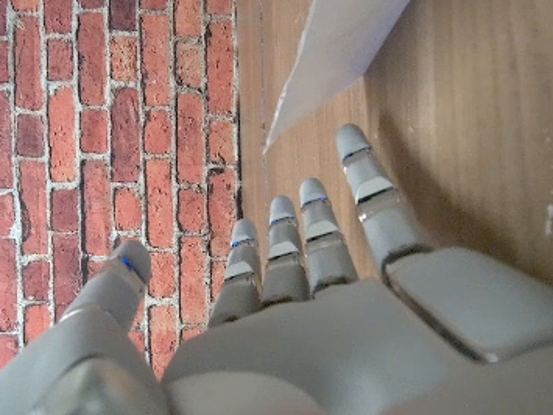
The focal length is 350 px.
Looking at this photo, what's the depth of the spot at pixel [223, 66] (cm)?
75.8

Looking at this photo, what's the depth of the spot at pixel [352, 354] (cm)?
6.4

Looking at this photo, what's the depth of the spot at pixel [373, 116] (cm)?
21.2

